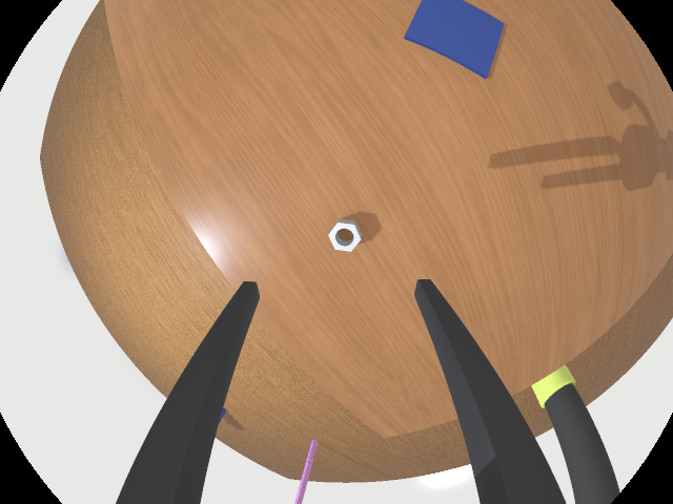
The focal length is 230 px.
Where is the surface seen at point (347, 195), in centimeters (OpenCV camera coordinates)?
(1.0, -5.1, 20.5)

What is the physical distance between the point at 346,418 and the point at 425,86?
2.38m

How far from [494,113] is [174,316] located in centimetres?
231.8

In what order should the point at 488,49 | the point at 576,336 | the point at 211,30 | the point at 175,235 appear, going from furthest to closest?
1. the point at 175,235
2. the point at 576,336
3. the point at 211,30
4. the point at 488,49

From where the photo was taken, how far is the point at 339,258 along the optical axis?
0.753ft

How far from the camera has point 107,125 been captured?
3.585 feet

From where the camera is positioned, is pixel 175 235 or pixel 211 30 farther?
pixel 175 235

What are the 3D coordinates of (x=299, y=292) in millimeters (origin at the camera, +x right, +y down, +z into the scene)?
(-41, 45, 252)

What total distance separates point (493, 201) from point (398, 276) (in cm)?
12.3

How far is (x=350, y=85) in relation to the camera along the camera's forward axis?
0.548ft

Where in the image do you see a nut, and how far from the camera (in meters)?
[342, 243], 0.215 meters

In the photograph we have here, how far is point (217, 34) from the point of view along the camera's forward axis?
0.15 m

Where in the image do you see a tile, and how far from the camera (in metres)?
(456,33), 0.123 metres

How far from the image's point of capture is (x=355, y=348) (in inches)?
10.65

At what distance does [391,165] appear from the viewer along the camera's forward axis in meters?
0.19

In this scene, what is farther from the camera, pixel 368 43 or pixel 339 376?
pixel 339 376

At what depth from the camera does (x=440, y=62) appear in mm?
144

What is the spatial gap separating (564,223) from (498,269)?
0.342 feet

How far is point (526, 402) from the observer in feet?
4.84
